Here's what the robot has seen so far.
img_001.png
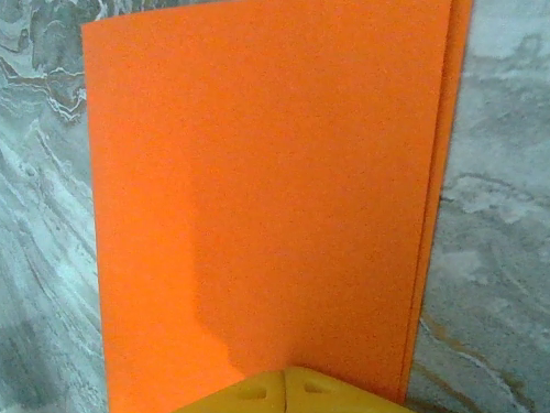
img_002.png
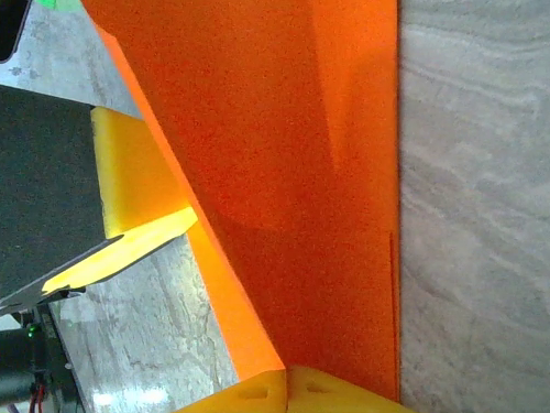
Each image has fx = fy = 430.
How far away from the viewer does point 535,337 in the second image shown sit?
61mm
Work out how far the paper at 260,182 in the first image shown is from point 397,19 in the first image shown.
39mm
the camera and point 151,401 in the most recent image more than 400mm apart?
nope
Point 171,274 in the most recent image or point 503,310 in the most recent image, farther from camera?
point 171,274 in the most recent image
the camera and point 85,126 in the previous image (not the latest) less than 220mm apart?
yep
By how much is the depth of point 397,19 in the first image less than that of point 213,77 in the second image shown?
29mm
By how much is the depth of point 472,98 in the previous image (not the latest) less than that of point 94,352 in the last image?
202mm
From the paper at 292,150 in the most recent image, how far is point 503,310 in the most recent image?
51mm
